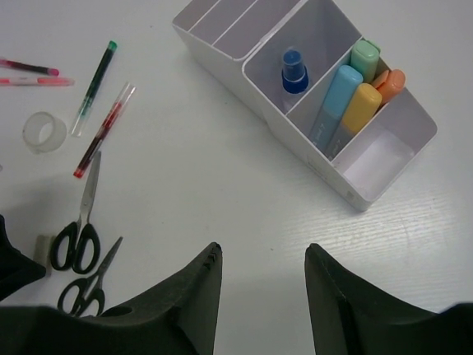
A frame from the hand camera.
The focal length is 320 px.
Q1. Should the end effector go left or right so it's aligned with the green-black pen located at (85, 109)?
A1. left

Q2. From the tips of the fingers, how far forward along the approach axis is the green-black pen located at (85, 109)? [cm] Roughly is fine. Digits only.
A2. 30

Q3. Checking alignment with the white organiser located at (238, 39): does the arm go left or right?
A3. left

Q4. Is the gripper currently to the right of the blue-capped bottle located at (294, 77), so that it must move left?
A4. nope

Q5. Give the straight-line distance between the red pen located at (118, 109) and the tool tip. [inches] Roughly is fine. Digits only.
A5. 15

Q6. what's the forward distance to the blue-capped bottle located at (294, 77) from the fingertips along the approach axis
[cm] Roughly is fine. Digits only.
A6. 17

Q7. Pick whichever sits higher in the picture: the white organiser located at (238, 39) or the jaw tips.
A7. the white organiser located at (238, 39)

